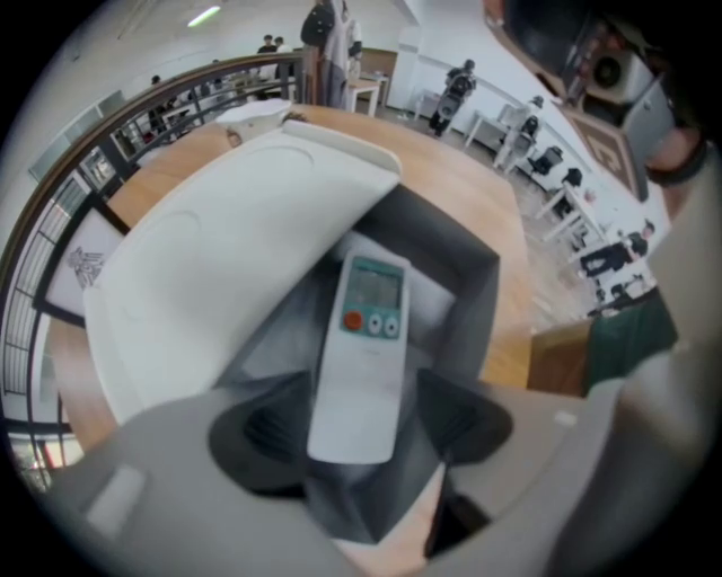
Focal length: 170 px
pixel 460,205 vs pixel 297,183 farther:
Pixel 460,205
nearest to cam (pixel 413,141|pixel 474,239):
Pixel 474,239
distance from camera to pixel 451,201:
0.248 meters
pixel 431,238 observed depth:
0.158 meters
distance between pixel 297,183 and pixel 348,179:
0.037 meters
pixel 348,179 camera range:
0.113 meters
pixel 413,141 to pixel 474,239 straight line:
0.381 meters
